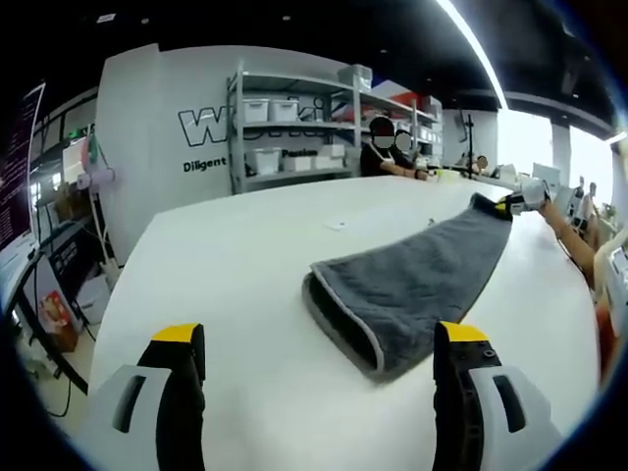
Q1. How far away does point [368, 103] sit from the point where this was shot?
A) 5.67 m
B) 2.99 m
A1. B

Q2. Work out how far the white table located at [246, 266] is from point [349, 64].
A) 3.99 m
B) 8.27 m
A2. A

Q3. Which is the more faraway one, the grey towel located at [412, 286] or the white table located at [246, 266]?
A) the white table
B) the grey towel
A3. A

